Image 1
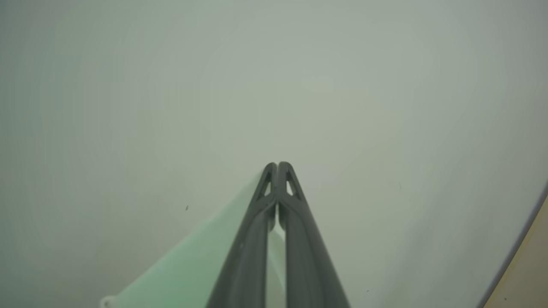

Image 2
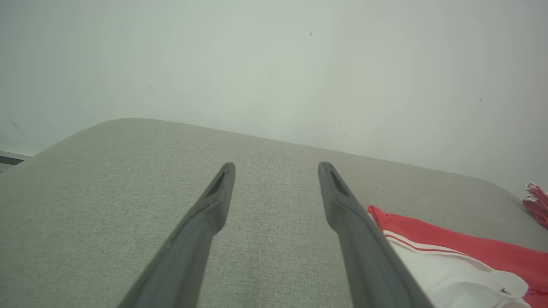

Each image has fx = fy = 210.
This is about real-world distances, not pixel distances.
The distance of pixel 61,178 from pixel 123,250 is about 157 millimetres.
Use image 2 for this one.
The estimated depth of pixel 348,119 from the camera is 630 millimetres.
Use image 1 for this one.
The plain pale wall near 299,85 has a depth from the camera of 402 millimetres.
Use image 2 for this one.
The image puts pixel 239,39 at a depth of 518 millimetres.
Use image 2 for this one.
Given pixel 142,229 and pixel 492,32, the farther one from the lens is pixel 492,32.
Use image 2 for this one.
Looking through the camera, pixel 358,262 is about 66 millimetres away.
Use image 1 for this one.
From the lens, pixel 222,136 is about 382 millimetres away.
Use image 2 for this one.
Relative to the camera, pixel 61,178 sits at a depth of 250 millimetres.
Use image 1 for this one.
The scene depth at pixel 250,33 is 361 millimetres.
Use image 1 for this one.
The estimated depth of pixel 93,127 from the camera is 279 millimetres.
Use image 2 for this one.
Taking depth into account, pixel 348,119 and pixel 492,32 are 443 millimetres apart.
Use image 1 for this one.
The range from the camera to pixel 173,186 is 339 millimetres.
